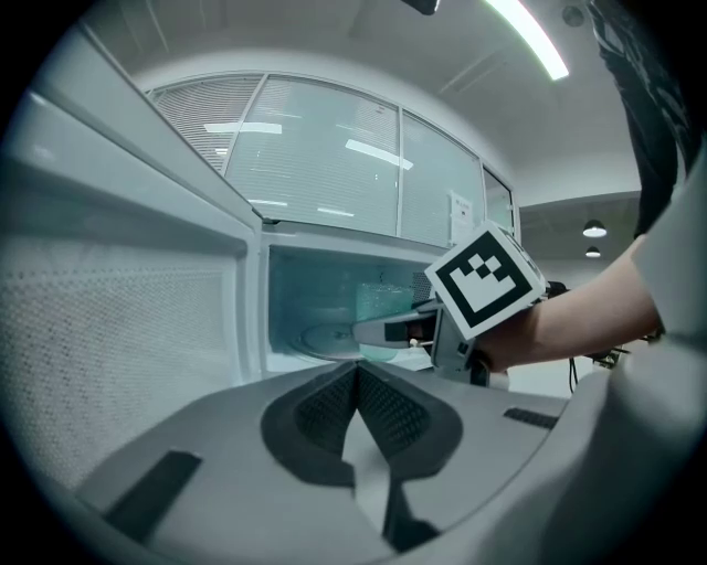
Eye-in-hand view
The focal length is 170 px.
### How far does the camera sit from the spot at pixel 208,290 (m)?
I'd say 0.101 m.

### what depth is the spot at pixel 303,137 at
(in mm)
That's 789 mm.

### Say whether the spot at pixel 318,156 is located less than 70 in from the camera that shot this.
Yes

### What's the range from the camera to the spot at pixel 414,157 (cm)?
That's 105.2 cm.

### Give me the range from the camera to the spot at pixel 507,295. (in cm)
It's roughly 8.7 cm from the lens.

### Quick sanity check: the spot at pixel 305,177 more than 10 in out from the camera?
Yes

